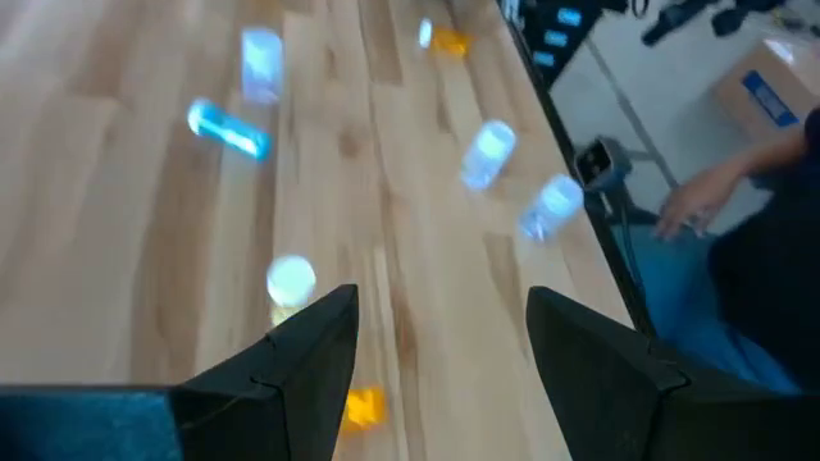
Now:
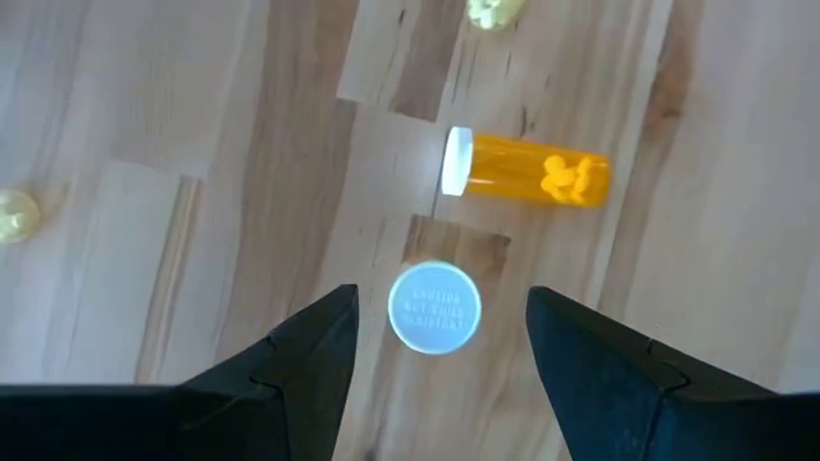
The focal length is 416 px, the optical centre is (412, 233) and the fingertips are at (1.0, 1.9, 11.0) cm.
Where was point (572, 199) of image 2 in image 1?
[368, 420]
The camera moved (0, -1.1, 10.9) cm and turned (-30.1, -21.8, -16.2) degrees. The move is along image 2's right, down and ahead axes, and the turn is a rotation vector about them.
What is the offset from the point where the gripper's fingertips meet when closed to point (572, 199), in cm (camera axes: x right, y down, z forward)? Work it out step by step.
In image 1: (368, 420)
Lens distortion: small
With the camera's turn undone = (368, 420) rotated by (30.1, 21.8, 16.2) degrees = (510, 196)
Disparity in x = 510 - 572 = -62 px
Pixels from centre = 510 - 412 = 98 px
Depth = (focal length * move right - pixels from centre * move ahead) / disparity = (416 * 0 - 98 * 10.9) / (-62) = (0 - 1068.2) / (-62) = -1068.2 / (-62) = 17.2 cm
Right of the camera = (x - centre x) * depth / focal length = (572 - 412) * 17.2 / 416 = 6.6 cm
Down from the camera = (y - centre y) * depth / focal length = (199 - 233) * 17.2 / 416 = -1.4 cm
From the fingertips = (right, down, depth) - fingertips = (6.6, -1.4, 17.2) - (1.0, 1.9, 11.0) = (5.6, -3.3, 6.2) cm
Between the fingers? no
